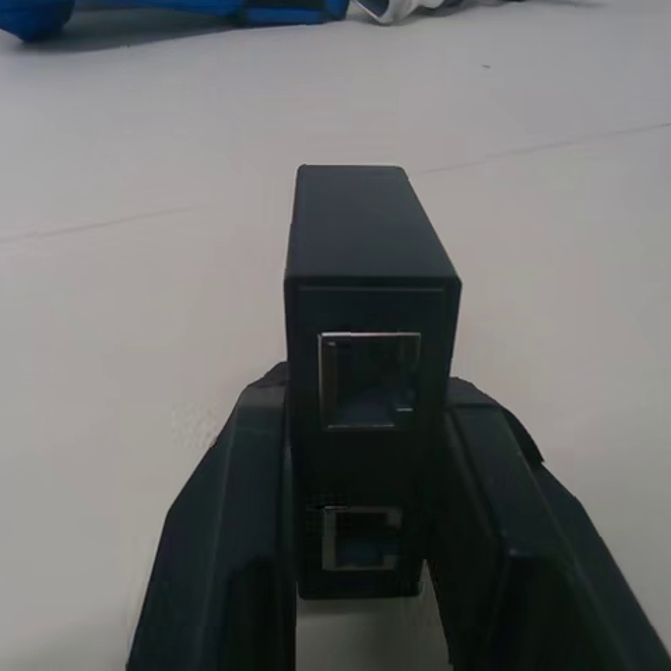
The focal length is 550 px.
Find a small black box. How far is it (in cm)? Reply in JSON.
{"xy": [372, 287], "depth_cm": 6.6}
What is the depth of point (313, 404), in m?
0.070
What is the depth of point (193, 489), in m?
0.065
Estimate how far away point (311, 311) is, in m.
0.067
